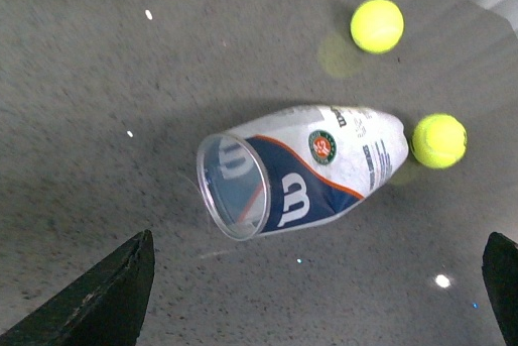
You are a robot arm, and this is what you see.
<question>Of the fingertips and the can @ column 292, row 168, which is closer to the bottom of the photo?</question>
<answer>The fingertips</answer>
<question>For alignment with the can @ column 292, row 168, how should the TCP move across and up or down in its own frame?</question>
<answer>Right 2 mm, down 74 mm</answer>
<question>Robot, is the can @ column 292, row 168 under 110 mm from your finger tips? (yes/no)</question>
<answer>No</answer>
